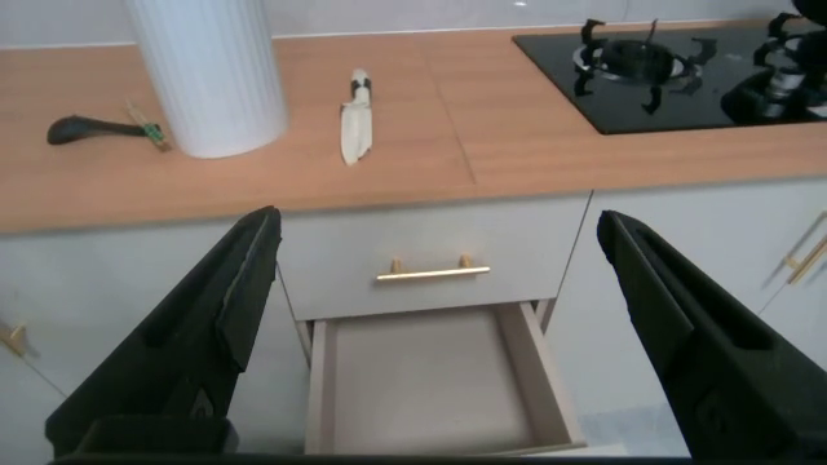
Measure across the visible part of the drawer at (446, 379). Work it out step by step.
True size ≈ 29.6 cm
Edges: (310, 383), (558, 377)
Size in the image = √((558 − 310)² + (383 − 377)²) = 248 px
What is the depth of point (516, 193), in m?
0.411
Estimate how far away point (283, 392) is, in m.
0.649
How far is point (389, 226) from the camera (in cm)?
44.0
